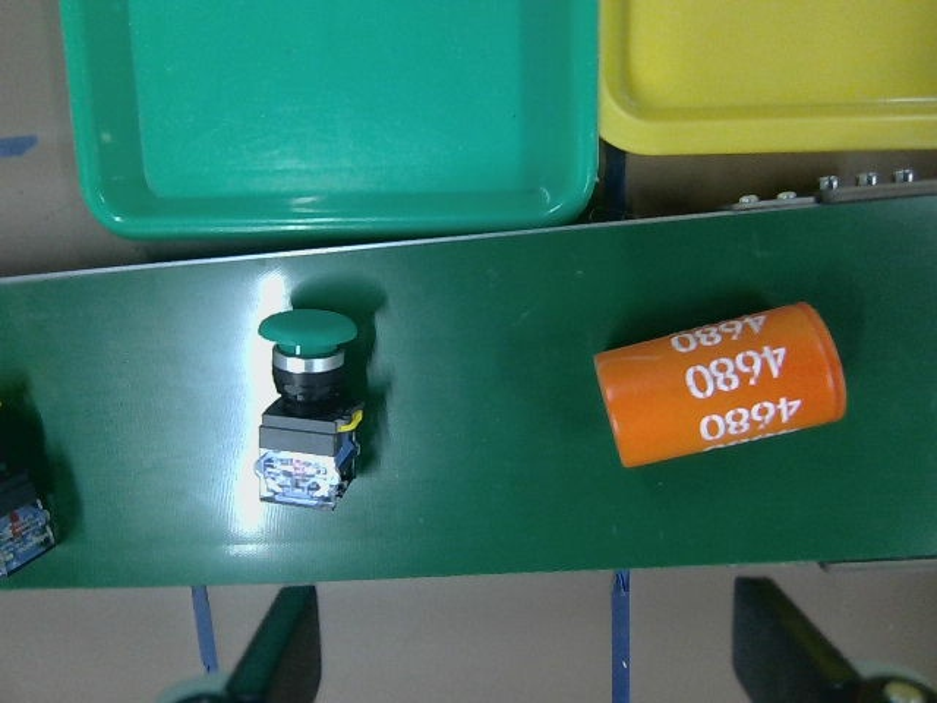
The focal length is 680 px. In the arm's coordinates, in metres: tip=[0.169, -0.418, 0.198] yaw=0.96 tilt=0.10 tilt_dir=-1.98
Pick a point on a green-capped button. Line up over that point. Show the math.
Green-capped button: at (300, 333)
Spot straight below the gripper: (530, 445)
Gap right in the picture ≈ -0.087 m
Gap up in the picture ≈ 0.053 m
Picture right, in the arm's axes = (cos(yaw), sin(yaw)) = (cos(0.96), sin(0.96)) = (0.574, 0.819)
Picture up, in the arm's axes = (-sin(yaw), cos(yaw)) = (-0.819, 0.574)
Move = gap right * picture right + gap up * picture up = -0.087 * (0.574, 0.819) + 0.053 * (-0.819, 0.574) = (-0.093, -0.041) m
New position = tip + move = (0.169, -0.418) + (-0.093, -0.041) = (0.076, -0.459) m
Length of the move = sqrt((-0.093)^2 + (-0.041)^2) = 0.102 m
Lined up before the move (within 0.02 m)? 0.102 >= 0.02, so no
